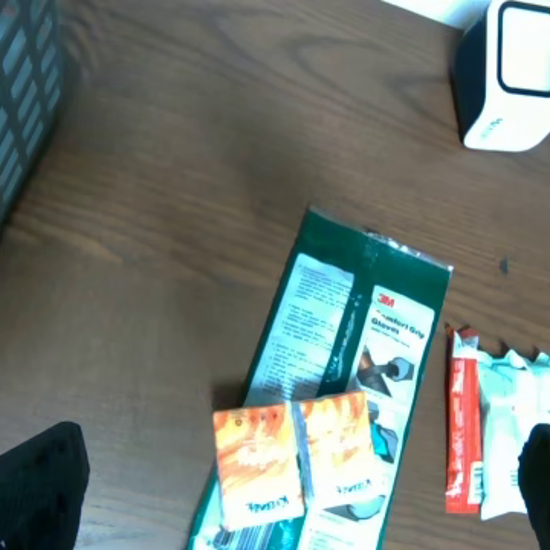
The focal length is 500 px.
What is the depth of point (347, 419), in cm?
35.2
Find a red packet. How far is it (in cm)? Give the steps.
Pixel: (465, 472)
Endpoints: (464, 329), (464, 512)
Span in the image = 512 - 329 = 183 px
True span ≈ 14.8 cm
Depth = focal length · true span / span in the image = 500 · 14.8 / 183 = 40.4 cm
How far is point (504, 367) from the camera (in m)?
0.42
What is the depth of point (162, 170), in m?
0.41
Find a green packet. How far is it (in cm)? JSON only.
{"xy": [352, 321], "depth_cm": 40.9}
